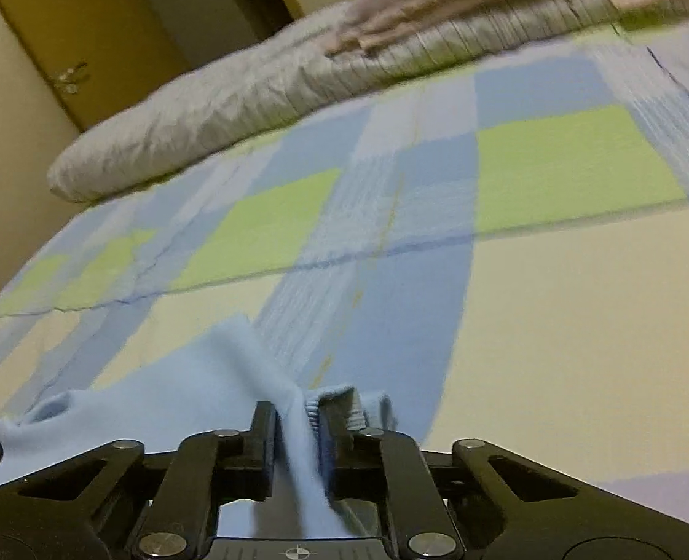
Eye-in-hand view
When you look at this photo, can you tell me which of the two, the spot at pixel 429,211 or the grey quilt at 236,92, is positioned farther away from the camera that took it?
The grey quilt at 236,92
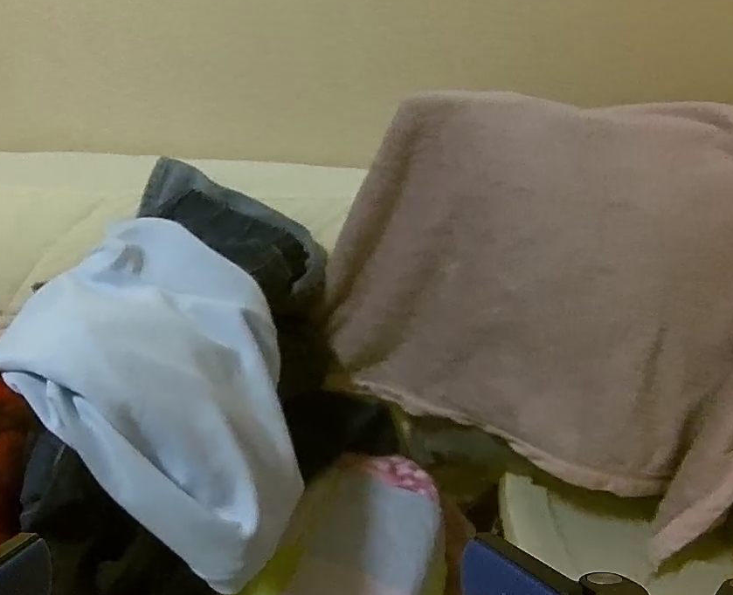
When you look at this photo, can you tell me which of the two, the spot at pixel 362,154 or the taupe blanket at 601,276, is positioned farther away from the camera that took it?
The spot at pixel 362,154
